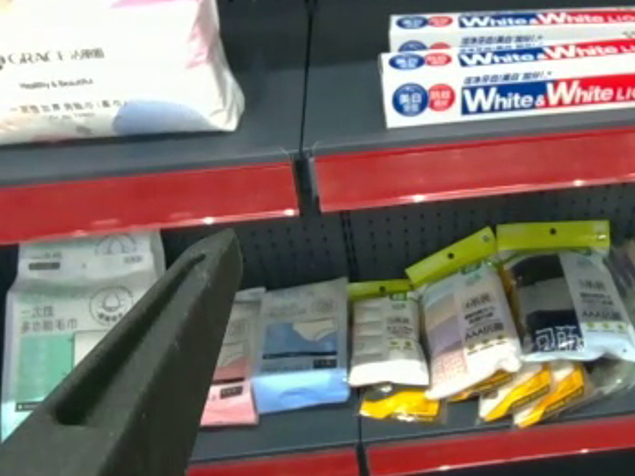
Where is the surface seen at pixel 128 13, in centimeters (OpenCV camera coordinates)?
(-12.1, -14.5, 43.0)

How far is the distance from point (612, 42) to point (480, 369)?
0.404 m

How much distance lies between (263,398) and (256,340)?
0.082 metres

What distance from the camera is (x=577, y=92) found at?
0.428 metres

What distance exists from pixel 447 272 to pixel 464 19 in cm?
41.3

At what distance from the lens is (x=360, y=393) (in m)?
0.768

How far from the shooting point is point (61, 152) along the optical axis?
1.628ft

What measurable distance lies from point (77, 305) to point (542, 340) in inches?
22.39

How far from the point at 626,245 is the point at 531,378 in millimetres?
294

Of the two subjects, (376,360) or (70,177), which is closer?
(70,177)

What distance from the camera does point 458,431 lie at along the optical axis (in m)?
0.704

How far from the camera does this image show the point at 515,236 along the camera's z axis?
0.818m

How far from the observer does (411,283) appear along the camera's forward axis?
33.90 inches

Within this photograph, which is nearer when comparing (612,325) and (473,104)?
(473,104)

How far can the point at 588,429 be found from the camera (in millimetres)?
665

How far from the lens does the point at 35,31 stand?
44.1cm

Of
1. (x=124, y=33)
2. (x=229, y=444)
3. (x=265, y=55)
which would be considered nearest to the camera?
(x=124, y=33)

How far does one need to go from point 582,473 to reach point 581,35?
0.843m

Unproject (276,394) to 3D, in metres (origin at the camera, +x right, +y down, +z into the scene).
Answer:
(-0.051, 0.196, 0.763)

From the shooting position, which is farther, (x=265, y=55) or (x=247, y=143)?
(x=265, y=55)

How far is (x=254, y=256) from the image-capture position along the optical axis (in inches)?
34.91

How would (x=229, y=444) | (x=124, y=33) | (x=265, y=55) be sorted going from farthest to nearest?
1. (x=229, y=444)
2. (x=265, y=55)
3. (x=124, y=33)

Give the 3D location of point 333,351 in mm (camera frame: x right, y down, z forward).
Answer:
(19, 146, 778)
